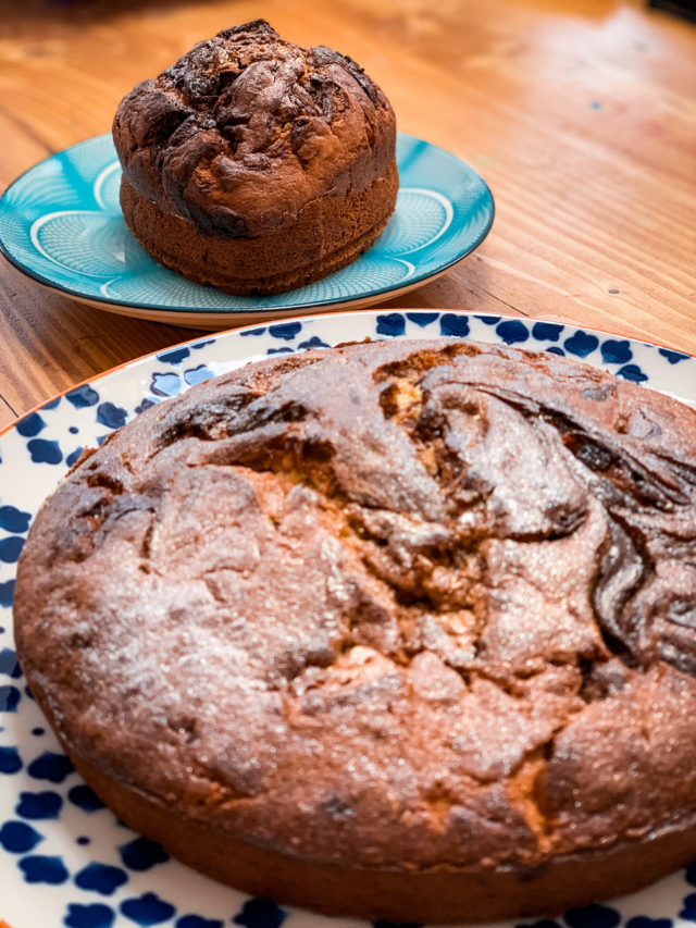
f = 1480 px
### How wide must the gripper open to fit around the round cake at (257, 161)? Round it. Reply in plain English.
Side to side, the width of the round cake at (257, 161) is about 10cm.

### Range to the round cake at (257, 161)? Round it. Reply in plain English.
Relative to the camera, the round cake at (257, 161) sits at a depth of 54cm.

